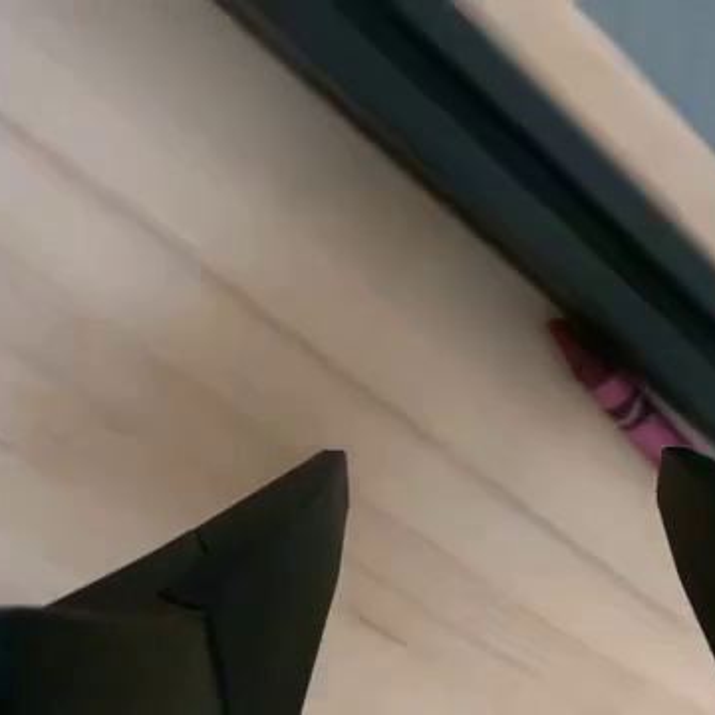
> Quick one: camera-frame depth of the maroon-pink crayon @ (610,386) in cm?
approximately 12.3 centimetres
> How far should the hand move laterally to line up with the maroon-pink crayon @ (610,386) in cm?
right 2.0 centimetres
